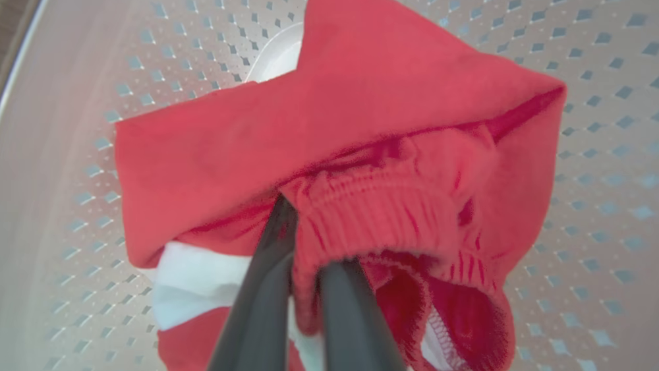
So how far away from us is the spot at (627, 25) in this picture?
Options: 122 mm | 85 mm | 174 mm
122 mm
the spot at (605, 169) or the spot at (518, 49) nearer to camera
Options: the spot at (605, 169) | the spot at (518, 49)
the spot at (605, 169)
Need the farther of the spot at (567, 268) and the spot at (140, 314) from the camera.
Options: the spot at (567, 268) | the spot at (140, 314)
the spot at (140, 314)
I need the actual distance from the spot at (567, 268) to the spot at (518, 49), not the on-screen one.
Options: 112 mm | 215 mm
112 mm
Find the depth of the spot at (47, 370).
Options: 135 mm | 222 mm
135 mm
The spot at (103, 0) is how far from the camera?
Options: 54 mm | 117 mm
117 mm
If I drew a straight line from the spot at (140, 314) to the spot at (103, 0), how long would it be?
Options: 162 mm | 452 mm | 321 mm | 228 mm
162 mm
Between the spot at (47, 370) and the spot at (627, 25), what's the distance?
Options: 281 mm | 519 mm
281 mm
